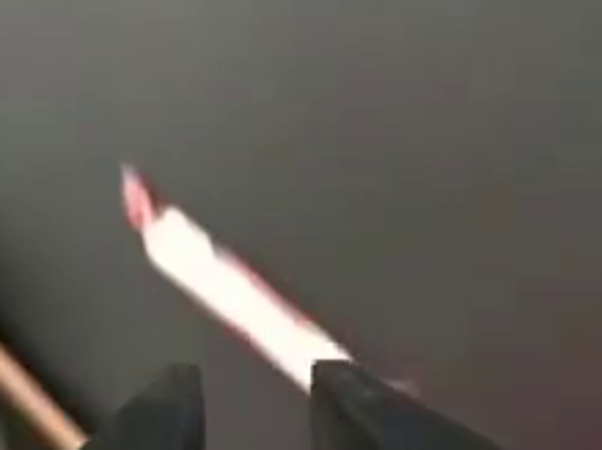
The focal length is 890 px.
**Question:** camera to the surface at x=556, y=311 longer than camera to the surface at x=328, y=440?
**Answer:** Yes.

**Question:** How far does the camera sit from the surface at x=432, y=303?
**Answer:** Roughly 9.4 inches.

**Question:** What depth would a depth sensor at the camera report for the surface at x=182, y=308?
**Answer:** Roughly 9.5 inches.

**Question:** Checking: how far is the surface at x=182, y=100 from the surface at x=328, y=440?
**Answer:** Roughly 5.9 inches.

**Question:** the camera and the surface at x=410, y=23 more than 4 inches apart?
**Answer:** Yes.

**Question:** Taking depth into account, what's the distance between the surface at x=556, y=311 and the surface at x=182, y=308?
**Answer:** Roughly 3.8 inches.

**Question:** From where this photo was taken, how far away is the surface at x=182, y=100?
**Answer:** Roughly 9.1 inches.

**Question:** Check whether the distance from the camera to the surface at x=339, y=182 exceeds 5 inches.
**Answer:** Yes.

